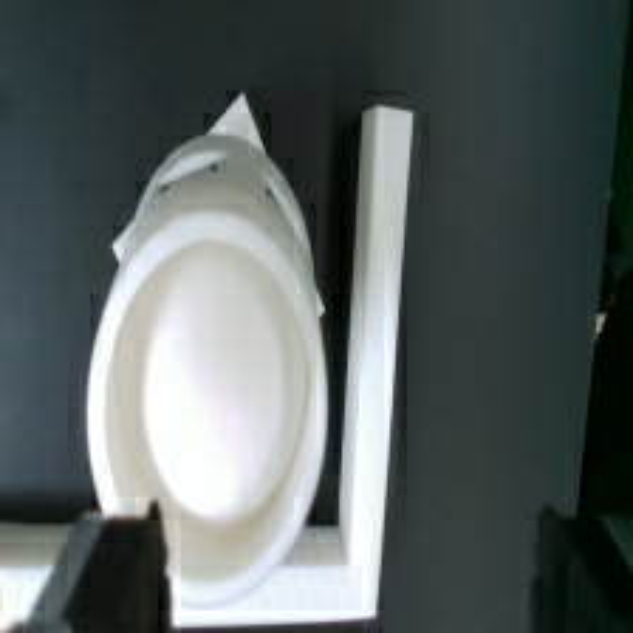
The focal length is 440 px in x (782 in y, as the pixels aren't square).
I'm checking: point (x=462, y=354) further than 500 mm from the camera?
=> nope
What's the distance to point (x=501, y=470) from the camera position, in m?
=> around 0.315 m
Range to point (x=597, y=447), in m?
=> around 1.140 m
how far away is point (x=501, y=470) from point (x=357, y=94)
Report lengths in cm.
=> around 17.8 cm
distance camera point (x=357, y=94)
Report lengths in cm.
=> around 26.9 cm
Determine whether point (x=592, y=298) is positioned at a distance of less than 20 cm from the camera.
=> nope
